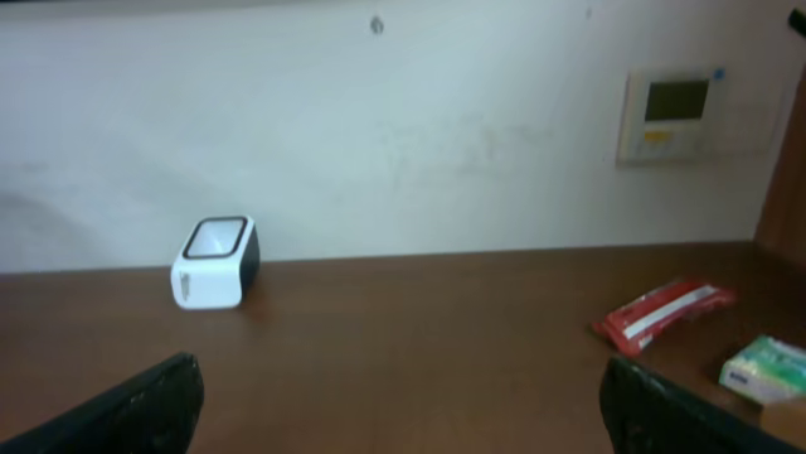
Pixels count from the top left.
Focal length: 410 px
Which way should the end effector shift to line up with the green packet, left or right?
Right
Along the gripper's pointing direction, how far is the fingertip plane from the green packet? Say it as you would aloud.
One hundred eighty-nine millimetres
